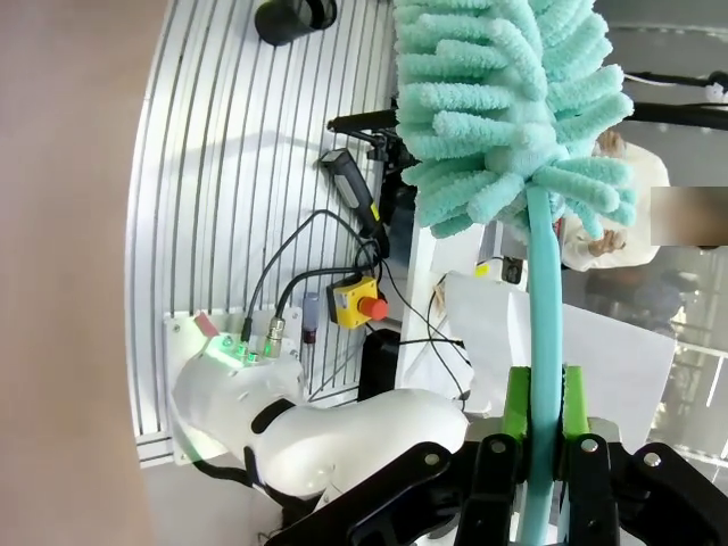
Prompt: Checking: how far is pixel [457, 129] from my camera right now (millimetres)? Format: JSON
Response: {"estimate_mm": 124}

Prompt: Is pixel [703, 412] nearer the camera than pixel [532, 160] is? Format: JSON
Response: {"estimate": false}

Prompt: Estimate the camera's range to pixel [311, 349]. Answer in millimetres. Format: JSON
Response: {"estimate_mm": 641}

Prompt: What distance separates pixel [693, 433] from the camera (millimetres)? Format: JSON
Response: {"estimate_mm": 1765}

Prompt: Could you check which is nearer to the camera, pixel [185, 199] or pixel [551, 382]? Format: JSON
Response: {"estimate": "pixel [551, 382]"}

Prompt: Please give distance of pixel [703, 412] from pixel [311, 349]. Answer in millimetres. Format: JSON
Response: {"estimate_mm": 2344}

